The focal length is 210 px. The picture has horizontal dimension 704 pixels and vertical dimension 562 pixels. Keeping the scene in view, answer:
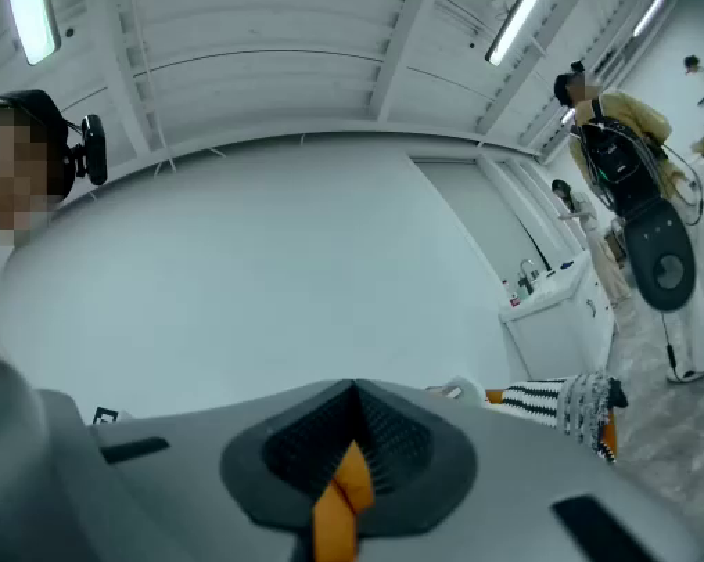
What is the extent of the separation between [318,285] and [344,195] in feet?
2.177

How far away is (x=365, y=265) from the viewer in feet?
3.758

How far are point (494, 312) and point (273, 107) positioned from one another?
2.105 m

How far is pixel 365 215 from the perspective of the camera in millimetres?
1291

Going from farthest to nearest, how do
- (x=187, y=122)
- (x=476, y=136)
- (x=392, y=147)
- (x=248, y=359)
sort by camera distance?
(x=476, y=136), (x=392, y=147), (x=187, y=122), (x=248, y=359)

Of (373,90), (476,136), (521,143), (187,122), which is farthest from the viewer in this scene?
(521,143)

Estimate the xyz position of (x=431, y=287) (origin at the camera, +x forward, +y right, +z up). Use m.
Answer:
(1.177, 0.465, -0.038)

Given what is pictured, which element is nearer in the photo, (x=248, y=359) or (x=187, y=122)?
(x=248, y=359)

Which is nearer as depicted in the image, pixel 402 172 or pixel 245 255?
pixel 245 255

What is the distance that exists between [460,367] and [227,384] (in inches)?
44.71

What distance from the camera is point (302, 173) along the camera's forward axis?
1.335 meters

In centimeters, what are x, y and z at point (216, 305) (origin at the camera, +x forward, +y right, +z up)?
(89.2, -63.6, -11.7)

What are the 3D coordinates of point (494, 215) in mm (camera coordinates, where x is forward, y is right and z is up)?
(1989, 1568, 721)

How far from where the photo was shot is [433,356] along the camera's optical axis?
39.74 inches

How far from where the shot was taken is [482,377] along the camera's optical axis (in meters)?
1.007

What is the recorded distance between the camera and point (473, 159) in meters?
2.355

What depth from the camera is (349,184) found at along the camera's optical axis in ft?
4.533

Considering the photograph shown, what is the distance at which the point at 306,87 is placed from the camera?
3.889 feet

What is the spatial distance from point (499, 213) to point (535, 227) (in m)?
0.508

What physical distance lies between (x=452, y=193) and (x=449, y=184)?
0.426 feet

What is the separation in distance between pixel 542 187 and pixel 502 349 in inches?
129.56

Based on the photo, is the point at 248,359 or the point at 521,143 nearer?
the point at 248,359

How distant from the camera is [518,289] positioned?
117.9 centimetres
